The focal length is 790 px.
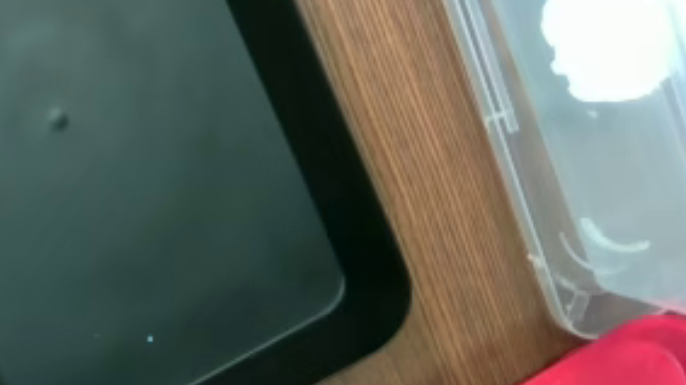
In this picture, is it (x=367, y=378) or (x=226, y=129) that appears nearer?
(x=226, y=129)

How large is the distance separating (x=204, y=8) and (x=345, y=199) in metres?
0.10

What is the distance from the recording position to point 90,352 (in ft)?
1.00

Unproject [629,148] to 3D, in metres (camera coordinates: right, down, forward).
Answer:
(0.109, -0.015, 0.342)

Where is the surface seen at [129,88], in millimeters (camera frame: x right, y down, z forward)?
(-86, -42, 312)

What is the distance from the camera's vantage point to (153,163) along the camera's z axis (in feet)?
1.04

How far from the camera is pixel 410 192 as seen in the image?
0.37 meters

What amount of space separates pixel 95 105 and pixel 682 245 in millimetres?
233

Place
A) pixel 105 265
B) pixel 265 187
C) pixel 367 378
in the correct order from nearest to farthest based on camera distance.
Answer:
pixel 105 265 → pixel 265 187 → pixel 367 378

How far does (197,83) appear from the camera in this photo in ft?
1.06

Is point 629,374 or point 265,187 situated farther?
point 629,374

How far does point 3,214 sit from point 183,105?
0.09 m

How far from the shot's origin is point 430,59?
0.37 meters

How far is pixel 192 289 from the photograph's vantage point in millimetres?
324

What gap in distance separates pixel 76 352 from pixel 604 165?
23.6cm

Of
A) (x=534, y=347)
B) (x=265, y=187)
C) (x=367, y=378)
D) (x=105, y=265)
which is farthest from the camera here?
(x=534, y=347)

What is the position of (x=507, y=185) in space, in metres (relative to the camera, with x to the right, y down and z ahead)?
(0.072, -0.002, 0.386)

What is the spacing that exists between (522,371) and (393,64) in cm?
15.7

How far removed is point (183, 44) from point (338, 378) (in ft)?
0.52

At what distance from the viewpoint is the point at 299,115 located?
340 mm

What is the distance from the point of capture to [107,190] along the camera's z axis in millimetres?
309

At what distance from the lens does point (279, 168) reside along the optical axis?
0.34 meters
